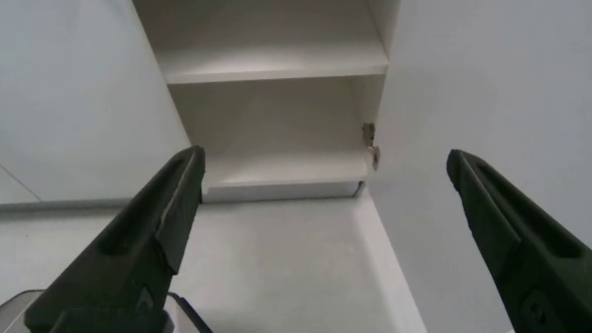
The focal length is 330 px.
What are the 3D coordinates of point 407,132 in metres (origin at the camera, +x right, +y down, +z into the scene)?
(0.175, -0.053, 0.511)

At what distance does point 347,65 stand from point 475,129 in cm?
28.2

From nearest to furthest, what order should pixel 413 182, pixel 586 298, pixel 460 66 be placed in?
pixel 586 298
pixel 460 66
pixel 413 182

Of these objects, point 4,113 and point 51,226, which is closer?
point 4,113

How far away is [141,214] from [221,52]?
1.852 ft

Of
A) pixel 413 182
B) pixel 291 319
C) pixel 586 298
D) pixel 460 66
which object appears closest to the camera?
pixel 586 298

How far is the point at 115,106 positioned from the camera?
58.4 centimetres

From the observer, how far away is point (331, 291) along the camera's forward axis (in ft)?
2.307

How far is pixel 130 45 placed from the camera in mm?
492

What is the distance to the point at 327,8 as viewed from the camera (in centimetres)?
68.9

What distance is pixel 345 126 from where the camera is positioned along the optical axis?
2.763 feet

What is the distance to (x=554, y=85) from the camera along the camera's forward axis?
241 millimetres

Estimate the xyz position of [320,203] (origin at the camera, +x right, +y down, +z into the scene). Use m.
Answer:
(0.062, 0.092, 0.833)

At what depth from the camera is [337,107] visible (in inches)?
34.72

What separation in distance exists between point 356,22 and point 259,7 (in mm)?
209

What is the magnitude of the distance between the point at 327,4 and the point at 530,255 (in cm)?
72.4

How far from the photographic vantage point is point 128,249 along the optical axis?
79mm

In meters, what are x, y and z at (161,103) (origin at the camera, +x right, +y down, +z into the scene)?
(-0.235, -0.110, 0.579)

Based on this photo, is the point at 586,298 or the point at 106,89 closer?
the point at 586,298

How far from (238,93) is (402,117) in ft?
1.762

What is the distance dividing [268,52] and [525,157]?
44.8cm

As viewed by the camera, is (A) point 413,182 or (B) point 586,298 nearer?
(B) point 586,298

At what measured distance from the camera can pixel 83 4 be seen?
0.444 m
